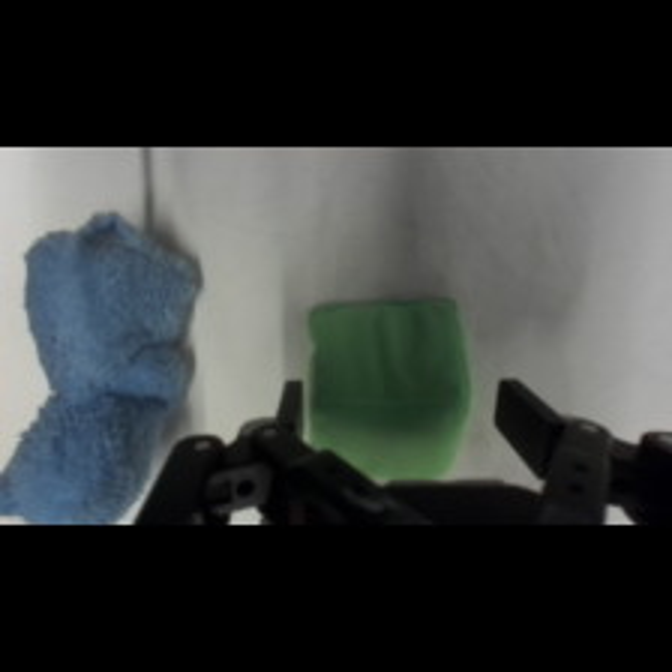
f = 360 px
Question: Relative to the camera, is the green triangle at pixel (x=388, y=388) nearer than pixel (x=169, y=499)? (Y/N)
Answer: N

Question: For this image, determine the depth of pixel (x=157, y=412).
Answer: 18.6 centimetres

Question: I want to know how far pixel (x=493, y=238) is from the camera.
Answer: 18.9 centimetres

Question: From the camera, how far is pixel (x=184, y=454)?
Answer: 9.9 centimetres

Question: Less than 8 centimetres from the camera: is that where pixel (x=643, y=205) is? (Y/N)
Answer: N

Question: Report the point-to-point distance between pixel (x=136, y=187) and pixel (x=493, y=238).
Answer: 19.6 centimetres

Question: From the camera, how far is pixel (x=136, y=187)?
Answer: 20.1 centimetres

